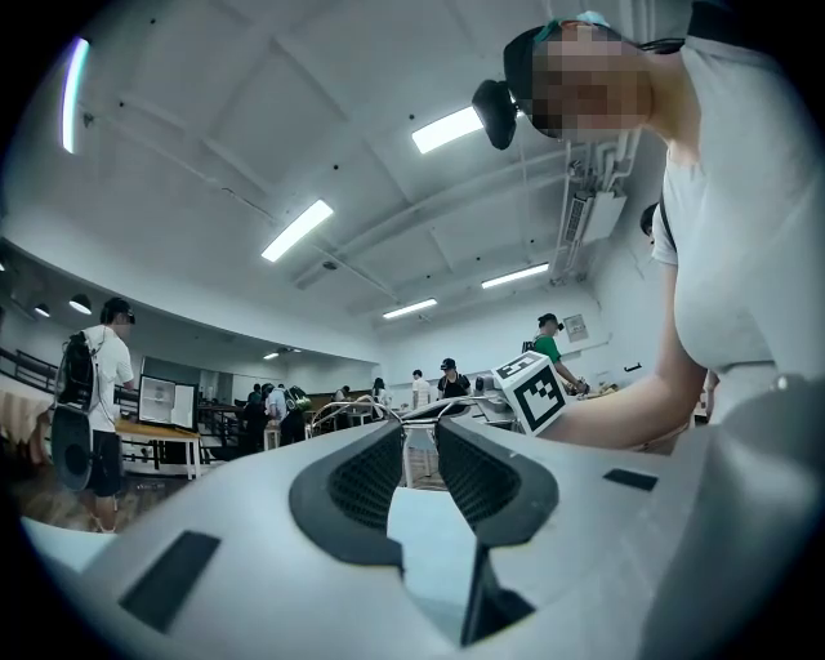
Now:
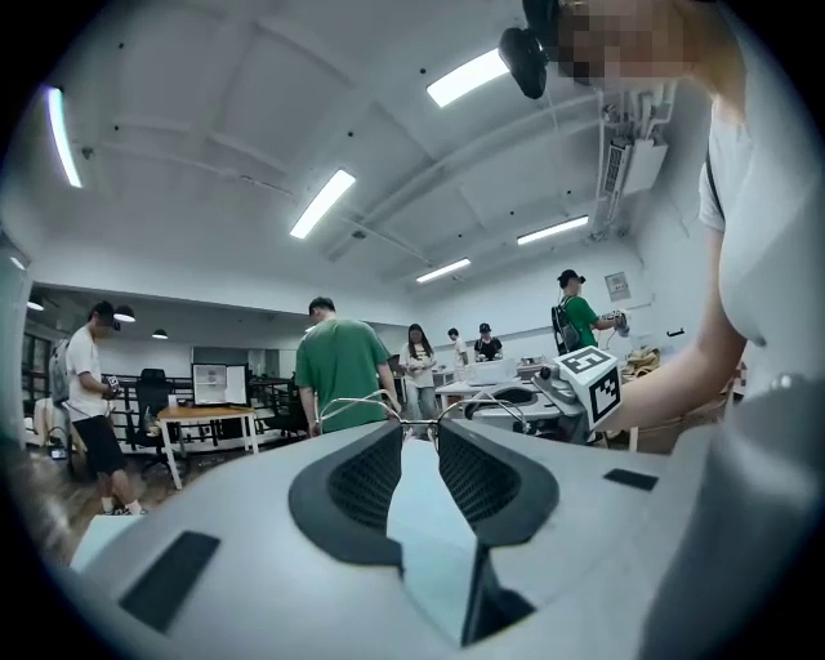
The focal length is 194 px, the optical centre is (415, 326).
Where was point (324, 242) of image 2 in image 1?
[294, 270]
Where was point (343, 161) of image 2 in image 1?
[324, 192]
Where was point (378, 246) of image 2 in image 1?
[347, 280]
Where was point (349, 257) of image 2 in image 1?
[318, 287]
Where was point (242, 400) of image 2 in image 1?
[189, 424]
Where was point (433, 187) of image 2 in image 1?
[407, 229]
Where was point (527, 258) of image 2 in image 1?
[490, 301]
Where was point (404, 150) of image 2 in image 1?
[384, 190]
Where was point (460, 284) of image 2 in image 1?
[426, 323]
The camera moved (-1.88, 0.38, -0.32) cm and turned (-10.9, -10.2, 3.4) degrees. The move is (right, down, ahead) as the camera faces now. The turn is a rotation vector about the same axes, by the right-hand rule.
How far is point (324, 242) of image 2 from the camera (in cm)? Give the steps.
In image 1: (294, 270)
Lens distortion: too large to triangulate
Depth: about 346.1 cm
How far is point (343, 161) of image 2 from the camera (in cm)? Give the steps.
In image 1: (324, 192)
Lens distortion: too large to triangulate
Depth: about 195.5 cm
